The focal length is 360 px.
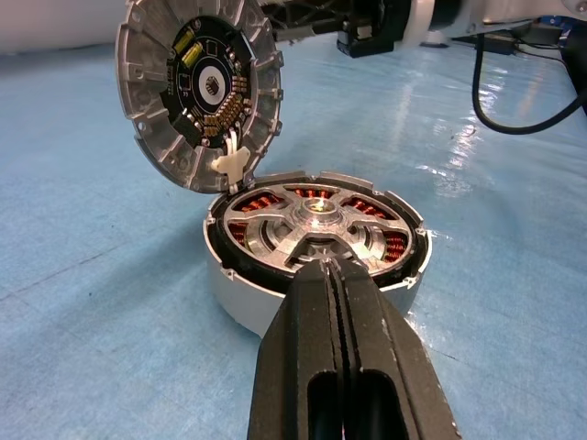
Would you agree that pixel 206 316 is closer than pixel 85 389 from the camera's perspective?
No

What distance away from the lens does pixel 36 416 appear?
11.2cm

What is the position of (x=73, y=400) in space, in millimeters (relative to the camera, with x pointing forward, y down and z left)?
(117, 58, 72)

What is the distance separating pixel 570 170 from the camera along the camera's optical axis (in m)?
0.29

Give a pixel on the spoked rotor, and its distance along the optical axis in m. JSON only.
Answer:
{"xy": [315, 220], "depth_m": 0.151}

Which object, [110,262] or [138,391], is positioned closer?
[138,391]

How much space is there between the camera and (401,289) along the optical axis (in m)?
0.12

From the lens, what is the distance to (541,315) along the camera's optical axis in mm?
162

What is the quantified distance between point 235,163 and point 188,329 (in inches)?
2.95

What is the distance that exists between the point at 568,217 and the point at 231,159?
0.721 feet

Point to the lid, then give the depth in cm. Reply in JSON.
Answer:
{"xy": [197, 93], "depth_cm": 14.8}

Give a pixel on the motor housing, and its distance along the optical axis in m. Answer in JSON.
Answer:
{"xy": [238, 298], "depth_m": 0.125}

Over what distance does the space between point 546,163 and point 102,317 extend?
0.34 metres

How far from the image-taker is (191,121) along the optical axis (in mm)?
147

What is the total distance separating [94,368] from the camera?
0.13 metres

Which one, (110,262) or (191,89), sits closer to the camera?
(191,89)

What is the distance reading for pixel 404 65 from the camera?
1.827 ft

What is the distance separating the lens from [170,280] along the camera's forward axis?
0.534 ft

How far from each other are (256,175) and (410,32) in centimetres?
12.5

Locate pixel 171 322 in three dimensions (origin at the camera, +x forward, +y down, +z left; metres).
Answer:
(0.145, 0.040, 0.049)
